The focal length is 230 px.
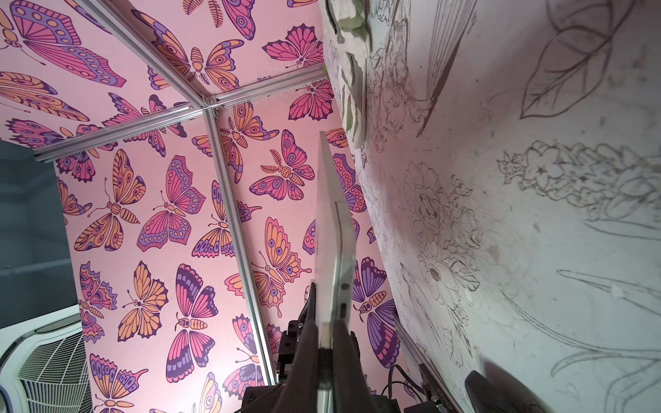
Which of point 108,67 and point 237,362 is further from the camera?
point 237,362

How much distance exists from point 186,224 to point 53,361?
1.775m

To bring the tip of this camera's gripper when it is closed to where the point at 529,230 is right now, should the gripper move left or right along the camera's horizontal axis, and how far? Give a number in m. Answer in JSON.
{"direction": "right", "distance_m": 0.114}

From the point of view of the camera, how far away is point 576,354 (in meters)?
0.122

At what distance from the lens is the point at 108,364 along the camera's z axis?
70.6 cm

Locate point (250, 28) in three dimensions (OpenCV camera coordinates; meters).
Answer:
(-0.177, -0.384, 0.549)

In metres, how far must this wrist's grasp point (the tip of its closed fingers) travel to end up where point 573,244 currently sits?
0.120

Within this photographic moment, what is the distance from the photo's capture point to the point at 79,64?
1.691 feet

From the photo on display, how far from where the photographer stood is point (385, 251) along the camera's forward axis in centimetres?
53.4

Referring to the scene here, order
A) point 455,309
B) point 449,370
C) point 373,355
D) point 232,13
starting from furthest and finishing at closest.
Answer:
point 373,355 → point 232,13 → point 449,370 → point 455,309

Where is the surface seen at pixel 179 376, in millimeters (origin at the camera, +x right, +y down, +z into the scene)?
(-436, 485, 694)

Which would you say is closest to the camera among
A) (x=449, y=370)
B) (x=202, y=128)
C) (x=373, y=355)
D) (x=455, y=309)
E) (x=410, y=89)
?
(x=410, y=89)

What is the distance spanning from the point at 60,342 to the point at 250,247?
193.0 cm

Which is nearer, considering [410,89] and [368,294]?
[410,89]

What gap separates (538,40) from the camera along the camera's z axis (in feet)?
0.325

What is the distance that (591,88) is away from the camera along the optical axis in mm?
86

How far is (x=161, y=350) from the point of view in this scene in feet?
2.307

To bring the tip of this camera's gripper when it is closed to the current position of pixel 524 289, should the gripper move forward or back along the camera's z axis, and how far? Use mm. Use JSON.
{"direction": "forward", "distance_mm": 50}

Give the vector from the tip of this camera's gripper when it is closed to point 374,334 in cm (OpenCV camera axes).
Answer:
(14.4, 31.0, 58.7)

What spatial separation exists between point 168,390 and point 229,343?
22.0 centimetres

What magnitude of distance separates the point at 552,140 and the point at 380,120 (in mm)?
238

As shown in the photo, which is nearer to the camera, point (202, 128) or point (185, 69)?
point (185, 69)

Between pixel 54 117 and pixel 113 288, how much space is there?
0.484 m

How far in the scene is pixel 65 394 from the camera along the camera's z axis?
59.51 inches

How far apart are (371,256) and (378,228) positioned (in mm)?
188

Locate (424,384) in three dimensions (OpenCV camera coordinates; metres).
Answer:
(0.191, 0.325, 0.444)

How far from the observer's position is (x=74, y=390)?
1.563m
